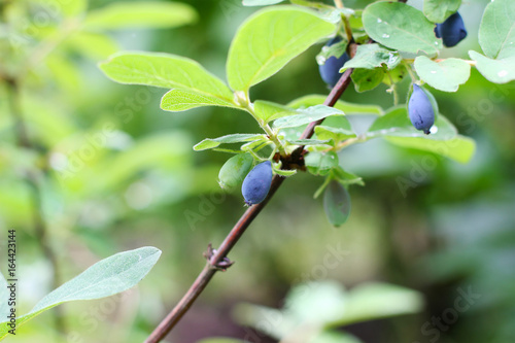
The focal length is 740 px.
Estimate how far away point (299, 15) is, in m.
0.199
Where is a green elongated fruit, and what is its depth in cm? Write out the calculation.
Pixel: (337, 203)
Edge pixels: (334, 180), (339, 226)
Size in the image = √((339 − 334)² + (226 − 180)²) = 46 px
Real size ≈ 1.6 cm
Distance from the camera = focal length × real size / size in the image = 740 × 1.6 / 46 = 25.7 cm
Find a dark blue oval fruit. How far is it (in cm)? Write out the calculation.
Pixel: (420, 110)
Edge pixels: (415, 84), (426, 134)
Size in the image = √((426 − 415)² + (134 − 84)²) = 51 px
Real size ≈ 1.6 cm
Distance from the camera = focal length × real size / size in the image = 740 × 1.6 / 51 = 23.2 cm
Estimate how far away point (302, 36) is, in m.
0.205
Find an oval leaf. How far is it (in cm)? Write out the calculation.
Pixel: (271, 43)
Edge pixels: (227, 73), (315, 14)
Size in the image = √((315 − 227)² + (73 − 14)²) = 106 px
Real size ≈ 3.0 cm
Distance from the camera = focal length × real size / size in the image = 740 × 3.0 / 106 = 20.9 cm
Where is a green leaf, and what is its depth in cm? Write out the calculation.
Pixel: (170, 77)
Edge pixels: (101, 63), (232, 95)
Size in the image = √((232 − 101)² + (95 − 63)²) = 135 px
Real size ≈ 4.0 cm
Distance from the camera = focal length × real size / size in the image = 740 × 4.0 / 135 = 21.9 cm
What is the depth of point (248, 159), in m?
0.234
